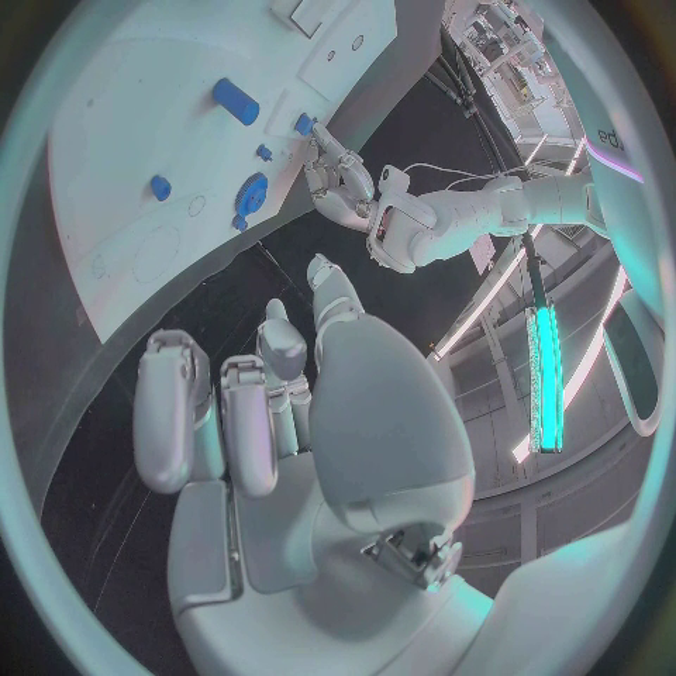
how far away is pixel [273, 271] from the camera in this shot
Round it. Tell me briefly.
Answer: Roughly 117 centimeters.
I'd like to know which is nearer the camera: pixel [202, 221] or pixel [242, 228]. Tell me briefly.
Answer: Pixel [202, 221], I think.
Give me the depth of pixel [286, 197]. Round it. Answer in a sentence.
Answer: It's roughly 41 centimeters from the lens.
